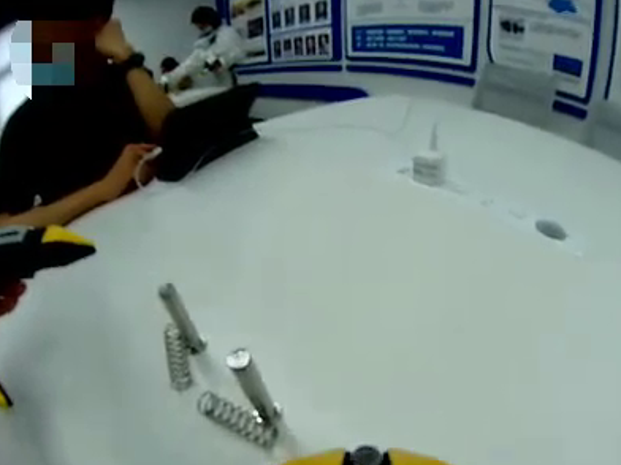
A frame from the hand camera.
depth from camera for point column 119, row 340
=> 0.24 m
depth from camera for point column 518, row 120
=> 1.46 m
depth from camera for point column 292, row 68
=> 3.19 m
